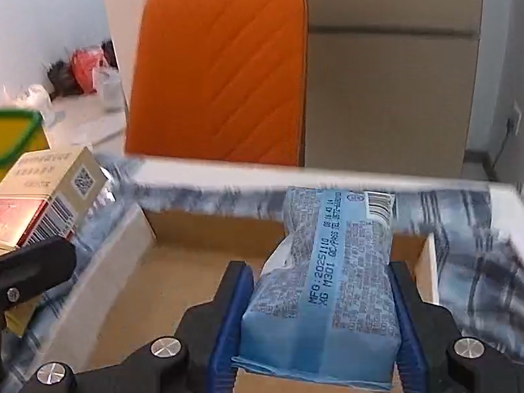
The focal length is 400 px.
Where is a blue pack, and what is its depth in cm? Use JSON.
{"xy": [324, 289], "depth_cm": 9.7}
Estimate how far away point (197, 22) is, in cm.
57.0
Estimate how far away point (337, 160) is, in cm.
115.6
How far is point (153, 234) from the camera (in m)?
0.32
